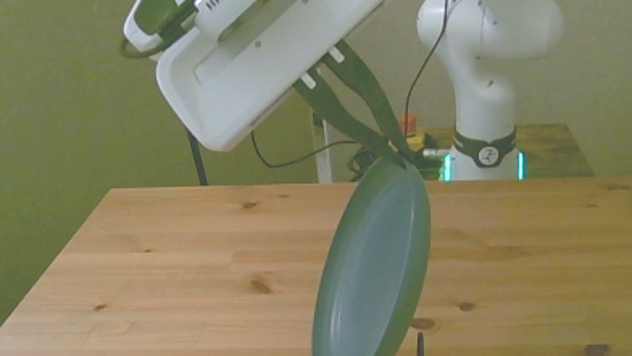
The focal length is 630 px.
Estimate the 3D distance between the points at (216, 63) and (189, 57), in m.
0.02
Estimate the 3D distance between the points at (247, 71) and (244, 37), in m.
0.02
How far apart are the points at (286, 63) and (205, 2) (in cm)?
6.9
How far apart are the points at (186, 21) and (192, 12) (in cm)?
0.8
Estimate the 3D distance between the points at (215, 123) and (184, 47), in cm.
5.5
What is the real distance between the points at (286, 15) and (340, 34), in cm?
4.8
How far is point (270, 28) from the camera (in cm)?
44.1
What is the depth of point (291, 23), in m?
0.44
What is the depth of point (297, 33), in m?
0.44
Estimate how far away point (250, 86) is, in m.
0.44
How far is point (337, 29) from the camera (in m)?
0.44
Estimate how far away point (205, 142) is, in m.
0.45
